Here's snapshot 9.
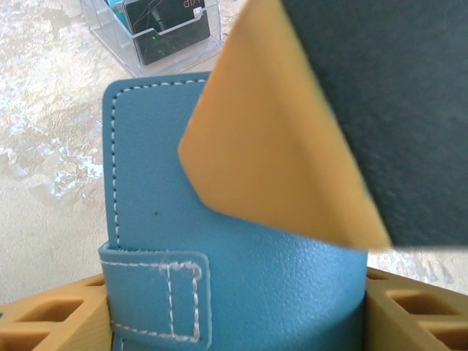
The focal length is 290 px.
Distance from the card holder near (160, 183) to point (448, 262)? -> It's about 11.9 inches.
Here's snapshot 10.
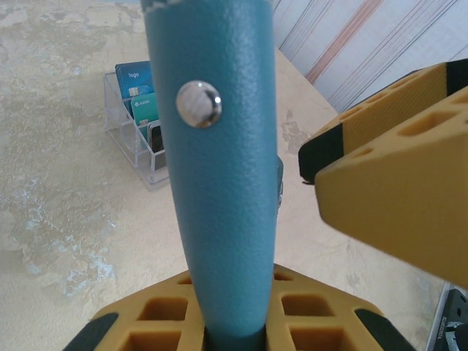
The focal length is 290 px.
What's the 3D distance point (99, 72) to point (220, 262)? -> ~16.0 inches
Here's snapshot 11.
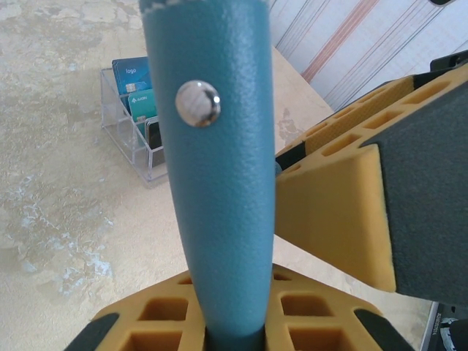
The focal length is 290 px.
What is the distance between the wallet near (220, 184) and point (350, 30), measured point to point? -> Looks like 28.6 inches.
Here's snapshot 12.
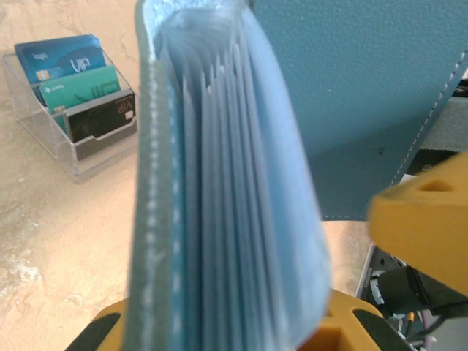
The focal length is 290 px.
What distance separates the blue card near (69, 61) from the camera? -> It's 11.7 inches away.
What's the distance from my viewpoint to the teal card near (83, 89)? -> I'd say 11.7 inches.
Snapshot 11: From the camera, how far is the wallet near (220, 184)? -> Its depth is about 1.7 inches.
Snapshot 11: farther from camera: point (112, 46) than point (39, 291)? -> yes
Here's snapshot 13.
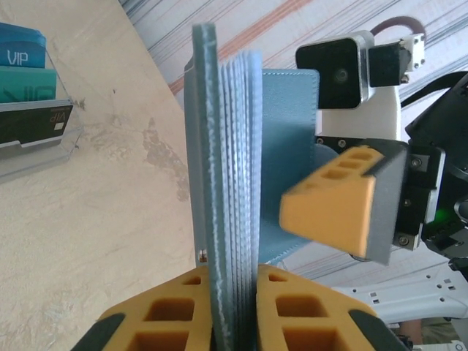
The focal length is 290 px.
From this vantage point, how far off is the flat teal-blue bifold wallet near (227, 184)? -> That's 2.5 inches.
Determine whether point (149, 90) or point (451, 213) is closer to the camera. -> Point (451, 213) is nearer the lens.
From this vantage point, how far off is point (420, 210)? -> The depth is 6.2 inches.
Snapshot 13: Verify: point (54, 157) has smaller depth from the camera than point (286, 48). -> yes
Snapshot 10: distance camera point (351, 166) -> Depth: 2.7 inches.
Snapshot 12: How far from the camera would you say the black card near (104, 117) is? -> Roughly 12.0 inches from the viewpoint.
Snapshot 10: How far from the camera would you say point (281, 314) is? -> It's about 2.4 inches away.
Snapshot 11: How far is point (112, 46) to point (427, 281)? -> About 18.3 inches.
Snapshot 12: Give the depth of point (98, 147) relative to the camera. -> It's roughly 12.4 inches from the lens.
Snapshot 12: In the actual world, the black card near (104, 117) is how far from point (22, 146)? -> I get 3.3 inches.
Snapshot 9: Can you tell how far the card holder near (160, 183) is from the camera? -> 2.6 inches, roughly.
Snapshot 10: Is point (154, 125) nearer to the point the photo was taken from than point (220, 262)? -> no
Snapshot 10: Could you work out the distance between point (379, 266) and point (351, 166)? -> Somewhere around 16.5 inches.
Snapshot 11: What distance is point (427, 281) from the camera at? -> I'd say 2.5 inches.
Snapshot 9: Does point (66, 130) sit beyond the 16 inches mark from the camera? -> no
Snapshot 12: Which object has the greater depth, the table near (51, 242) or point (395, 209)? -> The table near (51, 242), it's more distant.
